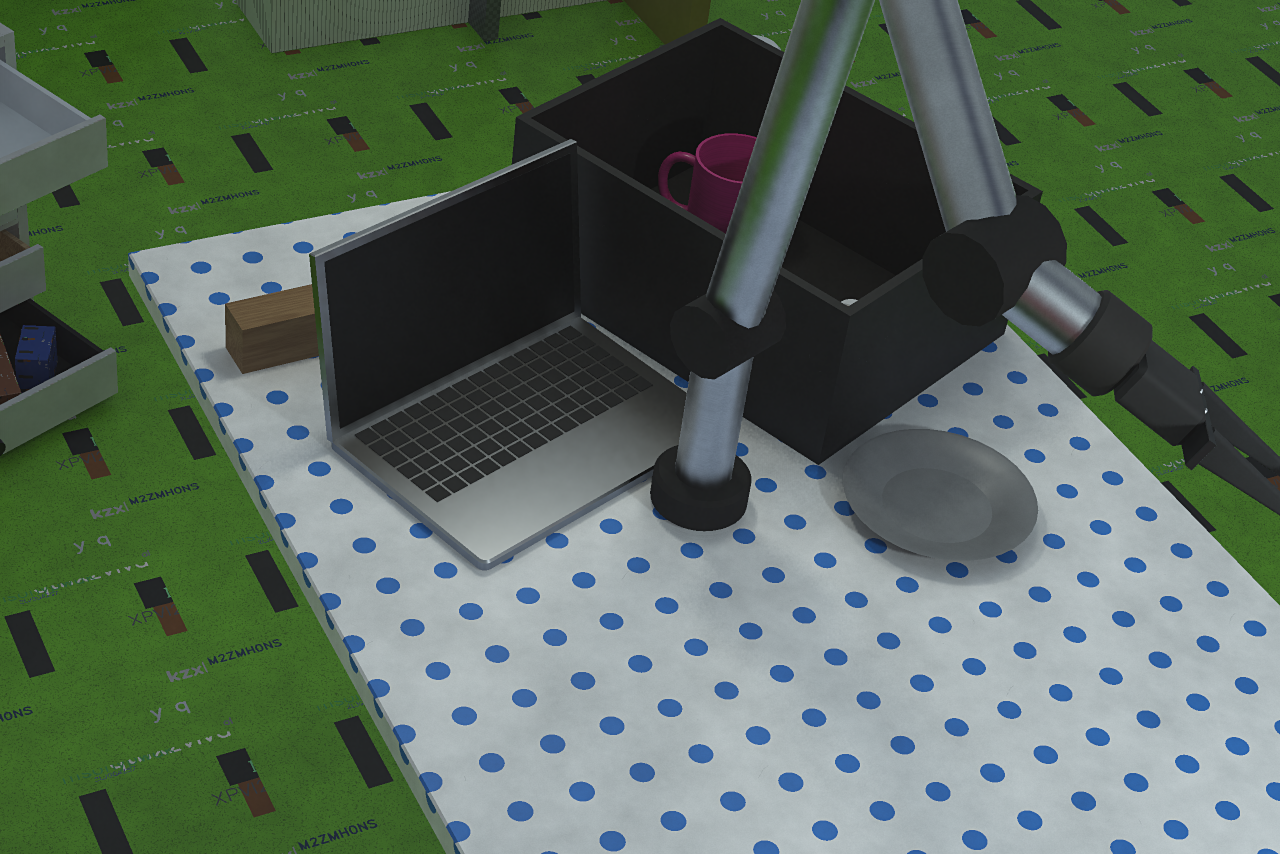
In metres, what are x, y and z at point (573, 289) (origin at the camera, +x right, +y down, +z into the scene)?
(-0.063, -0.130, 2.146)

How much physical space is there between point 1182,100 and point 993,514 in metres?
2.701

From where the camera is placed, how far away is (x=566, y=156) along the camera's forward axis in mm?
2066

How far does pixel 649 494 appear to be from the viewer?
6.566 feet

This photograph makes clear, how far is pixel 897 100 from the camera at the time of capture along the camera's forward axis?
439.1cm

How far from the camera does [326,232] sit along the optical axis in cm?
224.8

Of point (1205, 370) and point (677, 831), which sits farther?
point (1205, 370)

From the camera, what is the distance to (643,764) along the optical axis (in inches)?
69.24

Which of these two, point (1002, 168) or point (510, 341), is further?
point (510, 341)

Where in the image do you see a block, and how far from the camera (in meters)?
(271, 329), 2.050 meters

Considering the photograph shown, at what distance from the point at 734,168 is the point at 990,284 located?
86.4cm

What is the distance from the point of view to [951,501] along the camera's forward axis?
80.06 inches

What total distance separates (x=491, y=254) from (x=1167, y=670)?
2.273 ft

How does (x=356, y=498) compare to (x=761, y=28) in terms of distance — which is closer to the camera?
(x=356, y=498)

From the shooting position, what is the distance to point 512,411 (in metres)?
2.048

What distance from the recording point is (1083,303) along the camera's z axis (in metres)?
1.482

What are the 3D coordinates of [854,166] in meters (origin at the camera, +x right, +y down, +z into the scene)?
(0.214, -0.260, 2.269)

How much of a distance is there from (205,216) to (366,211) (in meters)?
1.636
